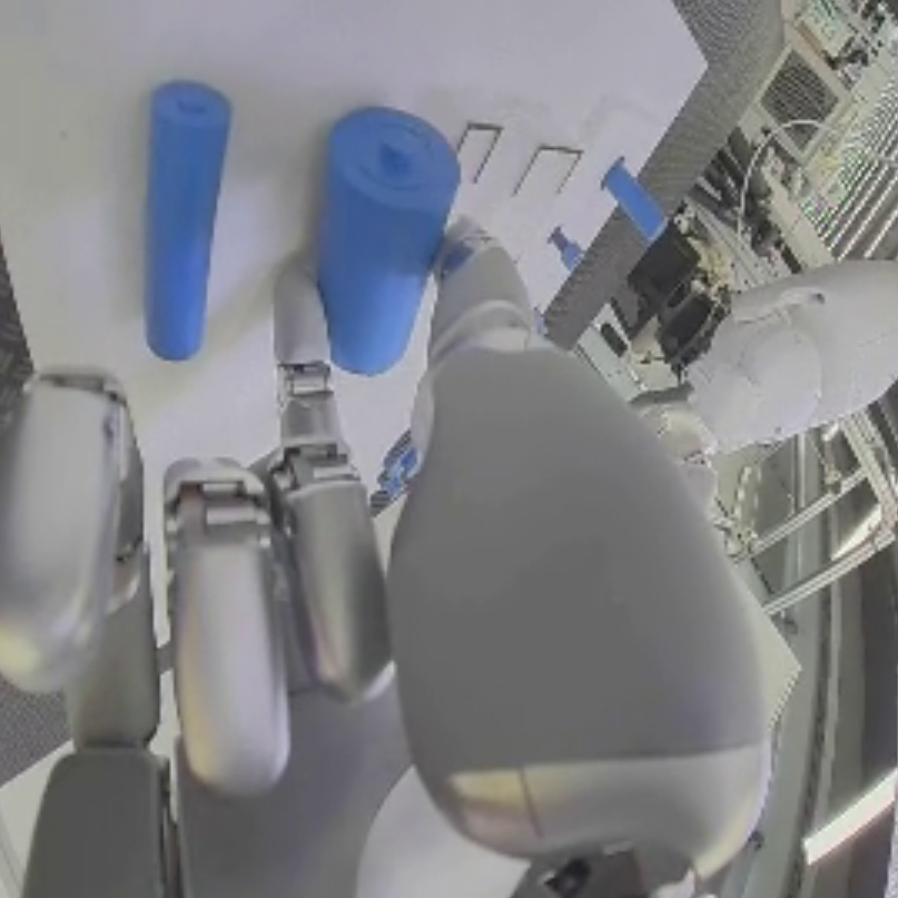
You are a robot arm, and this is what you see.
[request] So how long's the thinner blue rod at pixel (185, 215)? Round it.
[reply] 5 centimeters.
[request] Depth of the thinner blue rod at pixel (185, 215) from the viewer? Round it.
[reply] 7 centimeters.
